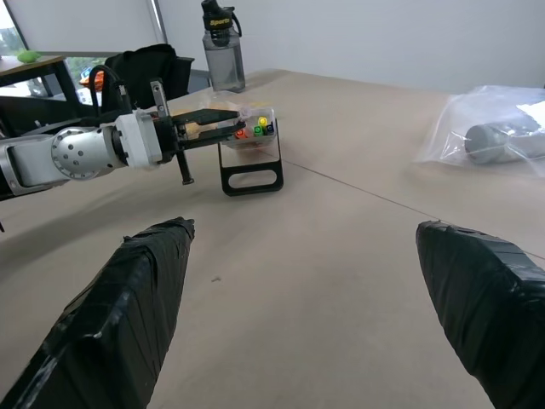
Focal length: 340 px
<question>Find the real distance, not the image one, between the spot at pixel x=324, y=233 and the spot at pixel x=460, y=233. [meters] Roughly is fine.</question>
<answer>0.26 m</answer>
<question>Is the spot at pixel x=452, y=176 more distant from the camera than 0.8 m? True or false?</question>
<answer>false</answer>
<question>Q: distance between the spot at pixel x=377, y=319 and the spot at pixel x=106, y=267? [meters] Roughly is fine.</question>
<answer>0.23 m</answer>
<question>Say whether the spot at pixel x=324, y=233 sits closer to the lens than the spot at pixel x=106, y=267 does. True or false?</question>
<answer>false</answer>
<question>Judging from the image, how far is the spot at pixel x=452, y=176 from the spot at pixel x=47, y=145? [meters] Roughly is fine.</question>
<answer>0.46 m</answer>
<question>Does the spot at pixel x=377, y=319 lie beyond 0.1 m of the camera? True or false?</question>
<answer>true</answer>
